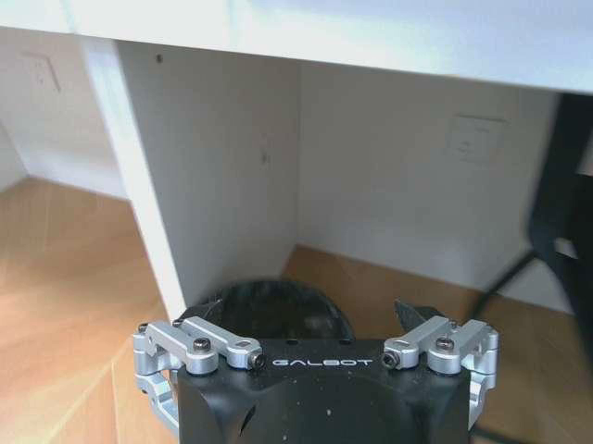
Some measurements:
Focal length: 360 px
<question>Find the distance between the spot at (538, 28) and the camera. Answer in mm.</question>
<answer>189</answer>
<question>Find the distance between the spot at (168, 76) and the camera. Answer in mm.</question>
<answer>389</answer>
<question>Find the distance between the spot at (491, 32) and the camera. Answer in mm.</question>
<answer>197</answer>
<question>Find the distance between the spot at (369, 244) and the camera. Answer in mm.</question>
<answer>1016</answer>
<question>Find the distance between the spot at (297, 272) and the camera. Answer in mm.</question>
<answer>1029</answer>
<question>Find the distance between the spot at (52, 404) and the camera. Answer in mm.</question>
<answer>720</answer>
